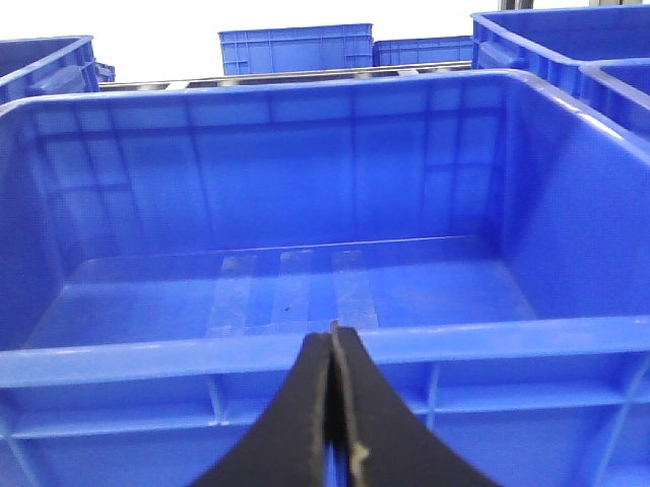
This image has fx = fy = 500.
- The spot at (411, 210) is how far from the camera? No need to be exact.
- 48 cm
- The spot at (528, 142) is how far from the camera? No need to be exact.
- 39 cm
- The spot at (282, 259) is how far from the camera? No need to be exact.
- 48 cm
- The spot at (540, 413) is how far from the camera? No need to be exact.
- 17 cm
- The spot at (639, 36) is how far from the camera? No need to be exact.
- 73 cm
